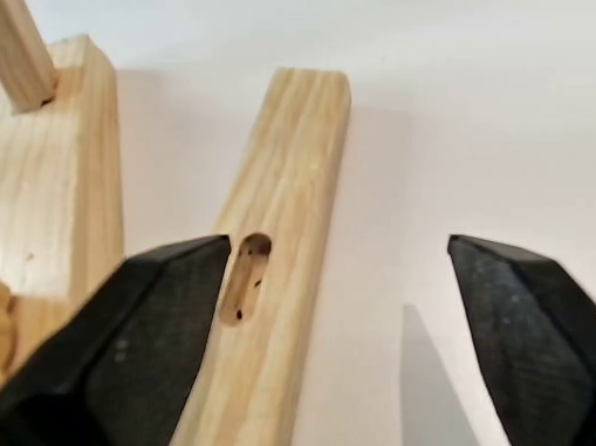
1. The surface at (x=172, y=89) closer than 37 centimeters to the lens? Return JSON.
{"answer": true}
2. what depth is the surface at (x=326, y=242) at
Measure in cm. No need to be exact. Return JSON.
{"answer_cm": 14}
3. What's the distance from my viewpoint to the surface at (x=228, y=392)? Measure in cm. No need to be exact. Return JSON.
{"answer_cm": 9}
4. Assess if the surface at (x=269, y=249) is at a larger distance from the camera than the surface at (x=336, y=177). Return JSON.
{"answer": false}
5. what is distance between the surface at (x=461, y=226) and the surface at (x=336, y=177)
Measure in cm. No need to be exact. Return JSON.
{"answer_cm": 5}
6. What is the distance between the surface at (x=269, y=249) and the surface at (x=326, y=242), measured point to point? Measure in cm. No need to be exact. Return JSON.
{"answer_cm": 3}
